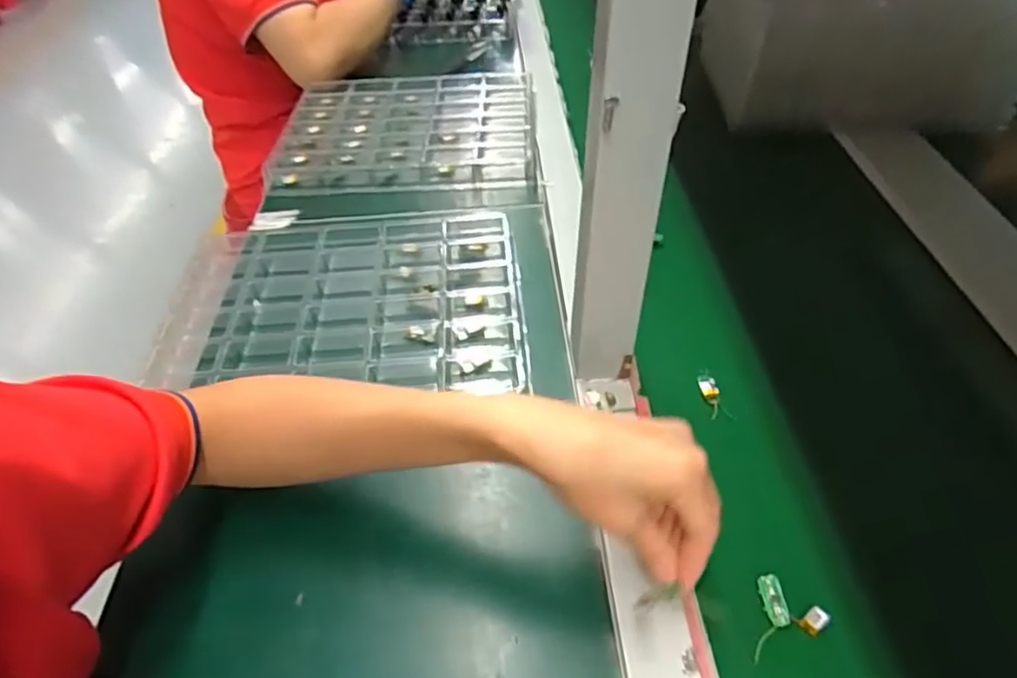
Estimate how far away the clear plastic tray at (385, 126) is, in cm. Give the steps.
Endpoints: (274, 148), (533, 134)
Actual size ≈ 30.8 cm
Apparent size = √((533 − 274)² + (148 − 134)²) = 259 px
Focal length ≈ 650 px
Depth = focal length × actual size / apparent size = 650 × 30.8 / 259 = 77.3 cm
